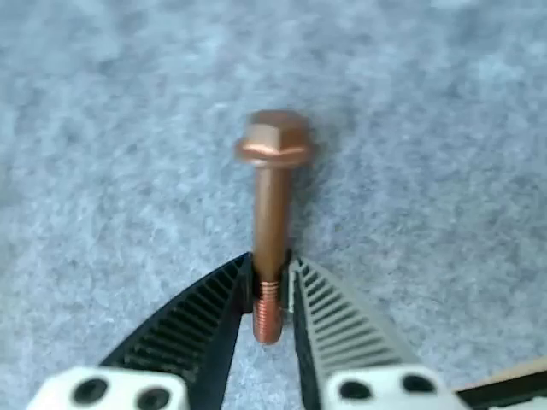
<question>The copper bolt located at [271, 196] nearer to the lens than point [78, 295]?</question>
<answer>Yes</answer>
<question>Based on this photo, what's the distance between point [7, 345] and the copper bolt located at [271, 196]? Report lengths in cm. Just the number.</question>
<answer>10.9</answer>
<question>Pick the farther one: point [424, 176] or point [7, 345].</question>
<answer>point [7, 345]</answer>
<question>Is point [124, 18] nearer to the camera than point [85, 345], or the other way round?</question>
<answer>point [124, 18]</answer>
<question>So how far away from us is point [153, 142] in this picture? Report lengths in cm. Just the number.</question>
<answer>10.1</answer>
